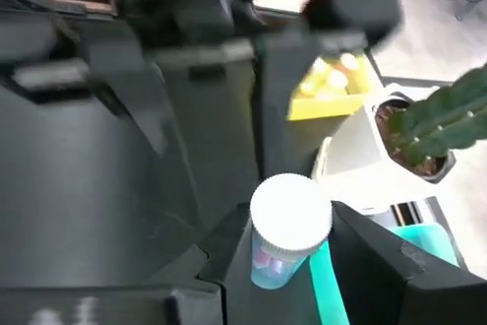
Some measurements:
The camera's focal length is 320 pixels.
Question: Which one is deeper in the image, the teal bin at [428, 235] or the white cap at [290, 204]?
Answer: The teal bin

Question: What width must the gripper clear to close on the white cap at [290, 204]? A rough figure will do.
Answer: Approximately 24 mm

